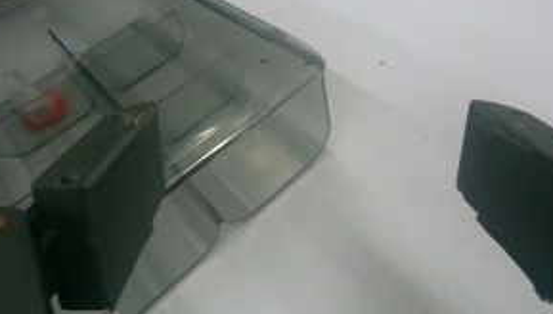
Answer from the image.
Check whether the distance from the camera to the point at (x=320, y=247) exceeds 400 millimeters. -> no
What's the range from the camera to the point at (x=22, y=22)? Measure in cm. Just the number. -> 23
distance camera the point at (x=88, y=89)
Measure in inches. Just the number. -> 9
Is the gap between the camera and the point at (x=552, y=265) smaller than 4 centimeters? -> no
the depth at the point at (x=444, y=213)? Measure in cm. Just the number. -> 15
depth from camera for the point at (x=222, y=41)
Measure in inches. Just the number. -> 8
